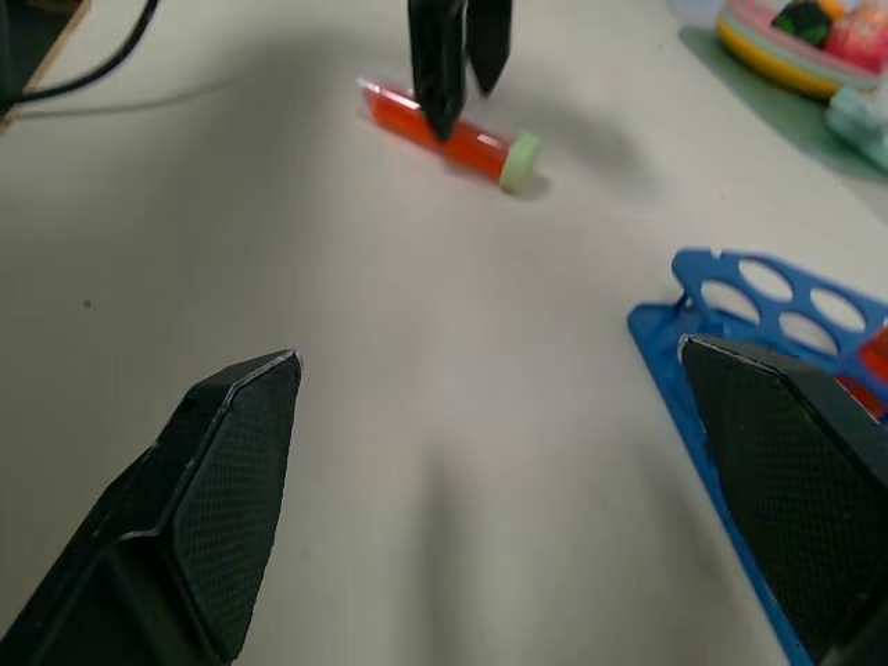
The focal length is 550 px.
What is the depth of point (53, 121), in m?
0.26
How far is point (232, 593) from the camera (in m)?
0.07
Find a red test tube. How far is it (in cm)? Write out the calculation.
Position in the image: (504, 160)
Edges: (370, 111), (532, 167)
Size in pixels = sqrt((532 - 370)**2 + (167 - 111)**2) = 171 px
Physical size ~ 10.2 cm
Distance from the camera = focal length * physical size / size in pixels = 550 * 10.2 / 171 = 32.8 cm
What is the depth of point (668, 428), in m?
0.24
